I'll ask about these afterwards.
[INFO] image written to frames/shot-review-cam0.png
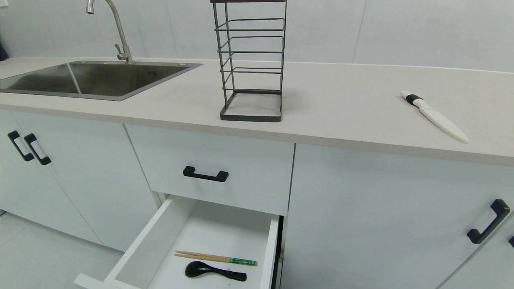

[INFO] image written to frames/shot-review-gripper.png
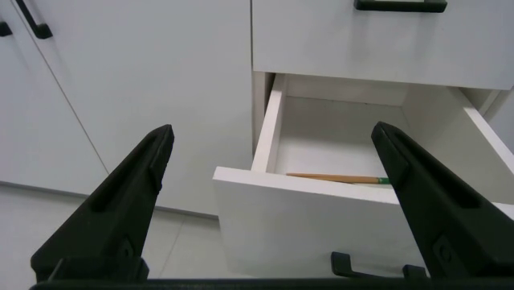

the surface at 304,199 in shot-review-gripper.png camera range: 25.5 cm.
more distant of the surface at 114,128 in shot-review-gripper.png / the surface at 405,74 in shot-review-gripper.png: The surface at 114,128 in shot-review-gripper.png.
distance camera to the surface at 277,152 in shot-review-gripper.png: 51.7 cm.
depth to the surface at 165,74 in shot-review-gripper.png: 43.1 cm.
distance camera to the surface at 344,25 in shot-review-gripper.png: 34.3 cm.
